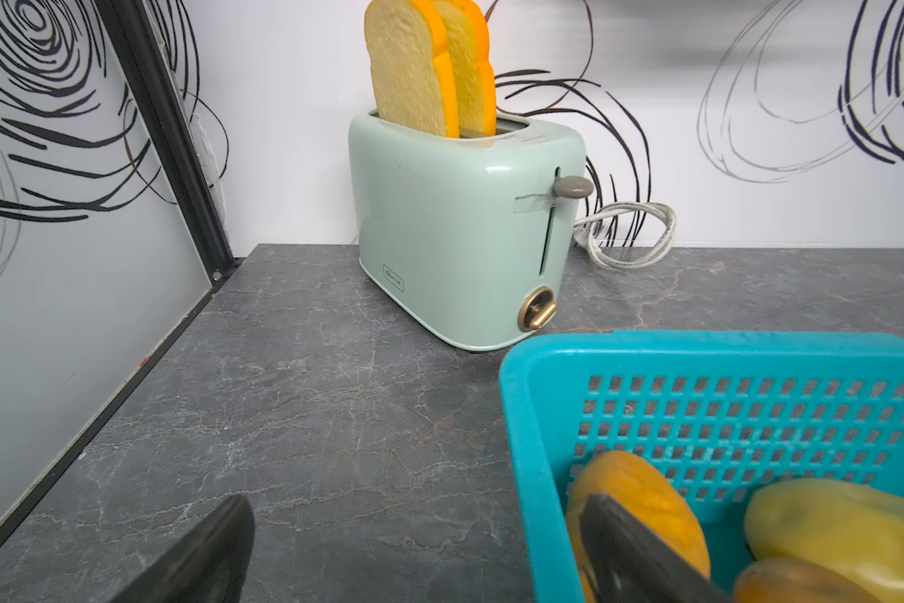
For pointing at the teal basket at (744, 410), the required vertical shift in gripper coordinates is down.
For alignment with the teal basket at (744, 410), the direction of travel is right.
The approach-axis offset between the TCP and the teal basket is 83 mm.
